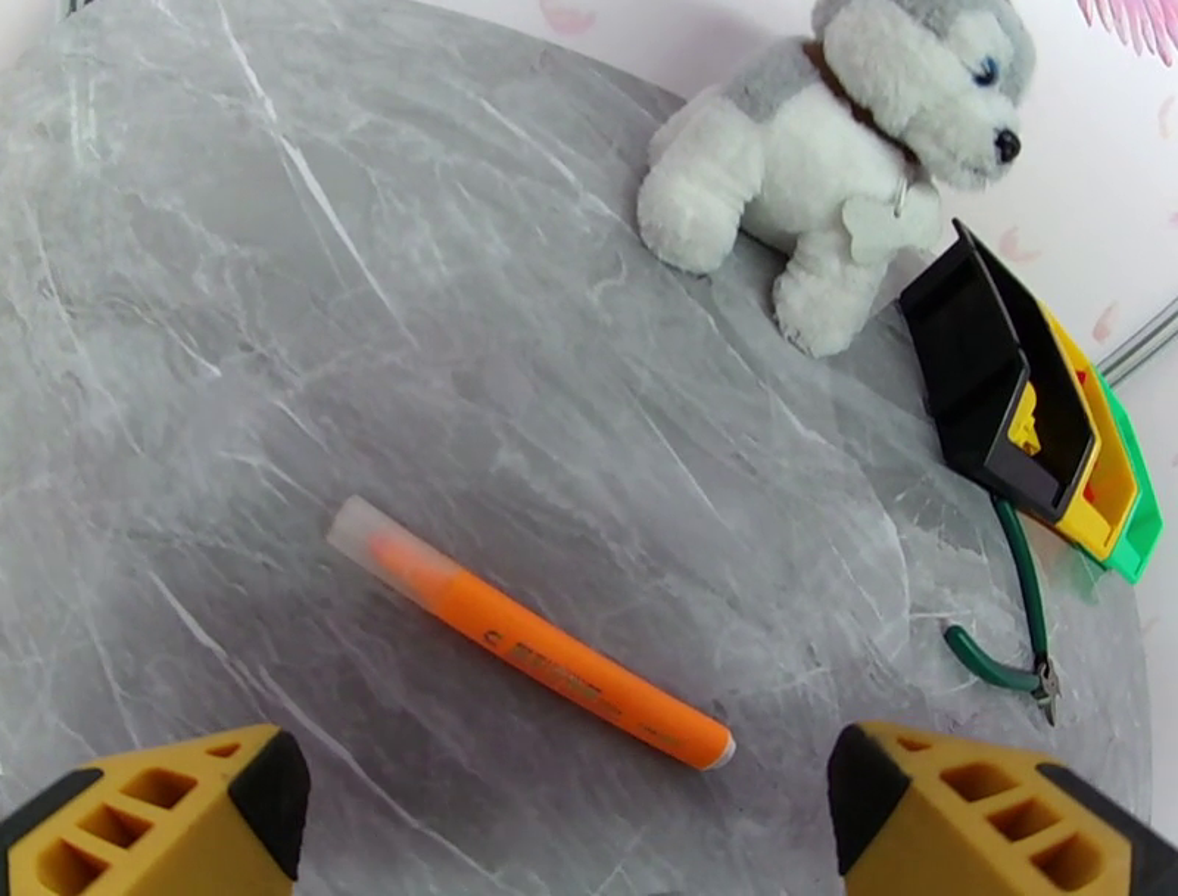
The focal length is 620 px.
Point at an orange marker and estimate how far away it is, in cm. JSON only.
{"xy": [532, 658], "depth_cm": 15.8}
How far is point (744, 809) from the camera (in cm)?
17.2
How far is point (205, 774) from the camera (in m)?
0.067
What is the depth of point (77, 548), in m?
0.125
